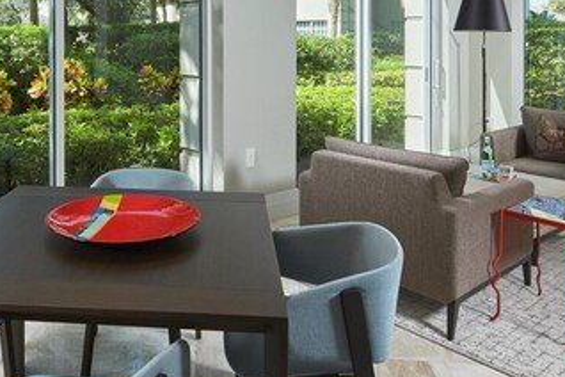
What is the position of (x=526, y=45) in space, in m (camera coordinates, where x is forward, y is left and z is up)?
(7.08, -2.37, 1.41)

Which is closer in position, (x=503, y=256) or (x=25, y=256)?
(x=25, y=256)

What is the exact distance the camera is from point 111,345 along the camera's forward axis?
2.91m

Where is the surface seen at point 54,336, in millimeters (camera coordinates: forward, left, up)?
(2998, 1039, -677)

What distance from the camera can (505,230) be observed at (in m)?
3.54

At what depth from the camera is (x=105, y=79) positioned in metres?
4.01

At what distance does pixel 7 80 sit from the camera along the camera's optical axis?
353cm

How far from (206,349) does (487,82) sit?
5293 mm

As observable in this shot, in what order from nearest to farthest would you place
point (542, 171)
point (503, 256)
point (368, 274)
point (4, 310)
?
point (4, 310) < point (368, 274) < point (503, 256) < point (542, 171)

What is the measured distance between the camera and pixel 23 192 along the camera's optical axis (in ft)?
8.23

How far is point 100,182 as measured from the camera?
2886mm

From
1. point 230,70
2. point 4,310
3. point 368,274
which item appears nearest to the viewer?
point 4,310

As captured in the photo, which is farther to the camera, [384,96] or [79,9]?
[384,96]

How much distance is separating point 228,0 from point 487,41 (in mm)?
3546

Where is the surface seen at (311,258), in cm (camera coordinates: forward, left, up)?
(223, -9, -23)

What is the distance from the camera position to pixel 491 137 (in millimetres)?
5803

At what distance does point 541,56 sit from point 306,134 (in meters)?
2.87

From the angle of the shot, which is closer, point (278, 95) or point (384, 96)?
point (278, 95)

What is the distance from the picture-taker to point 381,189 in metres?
3.39

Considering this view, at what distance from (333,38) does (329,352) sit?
4.39 m

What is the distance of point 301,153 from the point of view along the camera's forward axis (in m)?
5.45

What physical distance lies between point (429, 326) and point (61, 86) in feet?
7.66

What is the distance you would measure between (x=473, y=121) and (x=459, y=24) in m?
1.75
